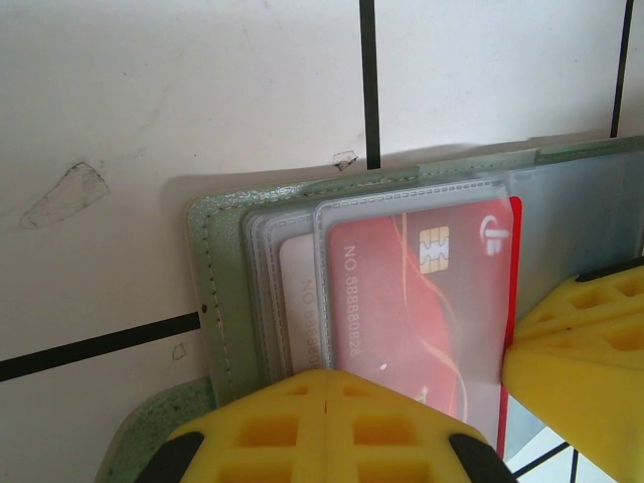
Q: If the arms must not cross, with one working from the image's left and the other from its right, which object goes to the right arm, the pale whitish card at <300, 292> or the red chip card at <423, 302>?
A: the red chip card
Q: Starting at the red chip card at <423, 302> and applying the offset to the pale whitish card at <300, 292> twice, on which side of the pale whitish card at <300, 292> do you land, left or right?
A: left
